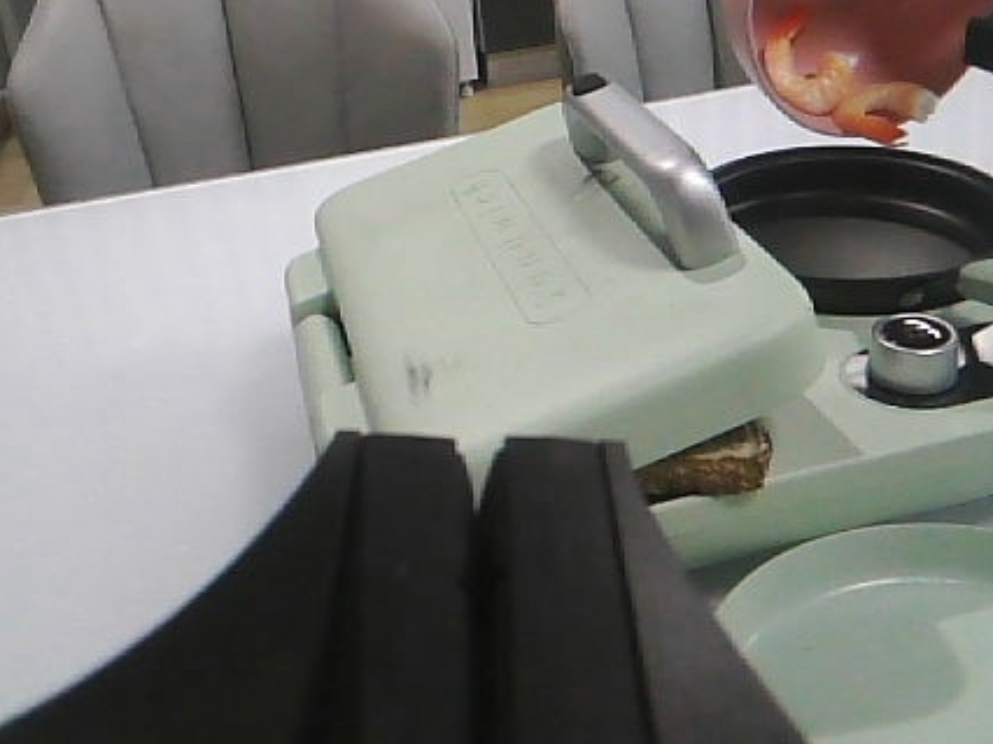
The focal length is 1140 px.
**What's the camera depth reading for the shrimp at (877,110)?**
approx. 0.500 metres

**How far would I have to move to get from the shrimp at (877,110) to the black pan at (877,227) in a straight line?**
approx. 0.118 metres

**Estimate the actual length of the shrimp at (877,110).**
approx. 0.045 metres

